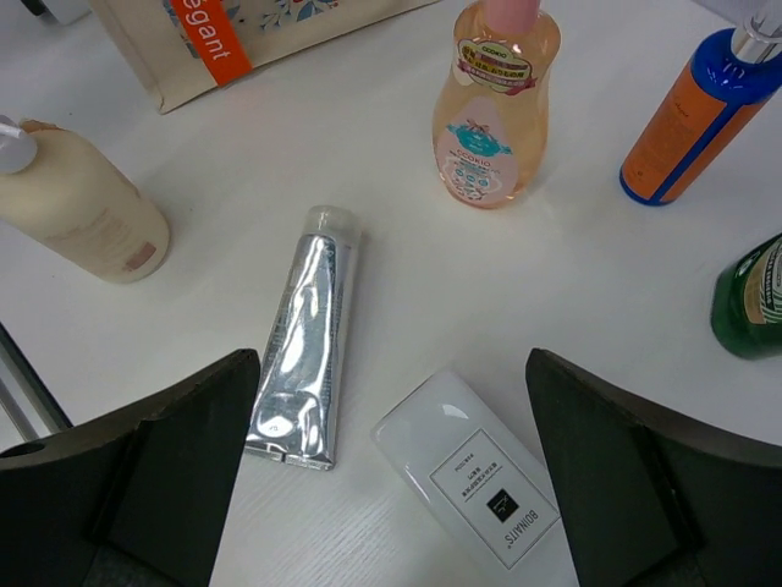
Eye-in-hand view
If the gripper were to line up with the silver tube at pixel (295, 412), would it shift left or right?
left
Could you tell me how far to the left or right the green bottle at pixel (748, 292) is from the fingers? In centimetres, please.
right 25.6 cm
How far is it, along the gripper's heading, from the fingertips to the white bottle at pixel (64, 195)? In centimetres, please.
17.2 cm
